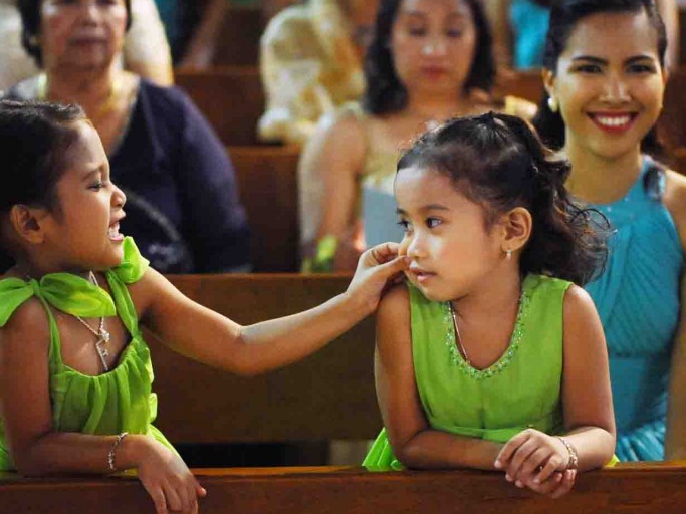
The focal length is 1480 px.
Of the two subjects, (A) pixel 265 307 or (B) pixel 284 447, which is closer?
(A) pixel 265 307

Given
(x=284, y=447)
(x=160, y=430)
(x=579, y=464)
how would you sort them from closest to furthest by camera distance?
(x=579, y=464), (x=160, y=430), (x=284, y=447)

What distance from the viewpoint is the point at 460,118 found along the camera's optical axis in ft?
7.47

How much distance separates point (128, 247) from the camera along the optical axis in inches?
90.6

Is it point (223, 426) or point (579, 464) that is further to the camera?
point (223, 426)

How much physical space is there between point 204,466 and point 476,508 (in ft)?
5.35

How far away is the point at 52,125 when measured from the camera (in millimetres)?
2162

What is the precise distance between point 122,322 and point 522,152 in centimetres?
67

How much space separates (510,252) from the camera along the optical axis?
7.56 ft

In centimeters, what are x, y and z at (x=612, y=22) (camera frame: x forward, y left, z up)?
(282, -51, 44)

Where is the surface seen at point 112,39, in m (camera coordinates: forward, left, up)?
(3.64, 0.56, 0.53)

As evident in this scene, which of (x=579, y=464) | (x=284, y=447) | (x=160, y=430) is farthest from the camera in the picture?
(x=284, y=447)

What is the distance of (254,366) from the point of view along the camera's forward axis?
2277 mm

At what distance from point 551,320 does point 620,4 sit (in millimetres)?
837

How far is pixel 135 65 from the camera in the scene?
14.1ft

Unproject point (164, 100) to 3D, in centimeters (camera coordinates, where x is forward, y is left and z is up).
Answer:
(376, 45, 40)

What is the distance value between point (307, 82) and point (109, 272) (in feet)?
8.19

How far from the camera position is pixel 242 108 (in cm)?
486

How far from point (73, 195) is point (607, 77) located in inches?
44.3

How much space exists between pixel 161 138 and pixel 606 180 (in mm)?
1287

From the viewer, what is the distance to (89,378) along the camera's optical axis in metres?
2.17

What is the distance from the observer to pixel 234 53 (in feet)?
19.8
